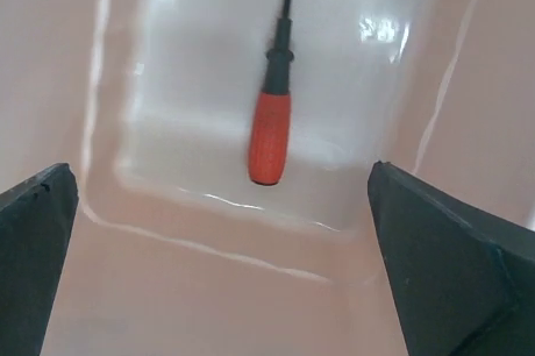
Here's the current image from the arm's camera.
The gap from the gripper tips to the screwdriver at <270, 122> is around 14 centimeters.
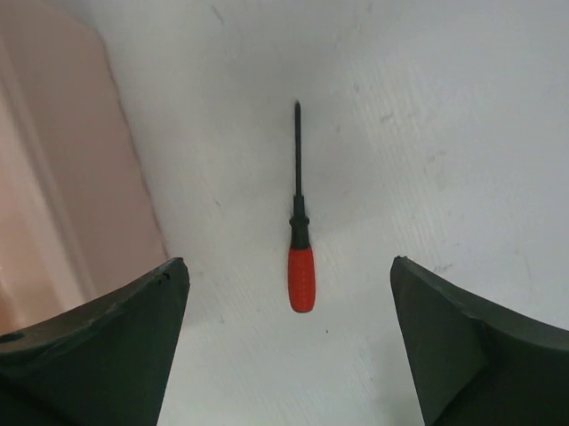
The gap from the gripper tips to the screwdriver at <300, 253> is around 16 centimeters.
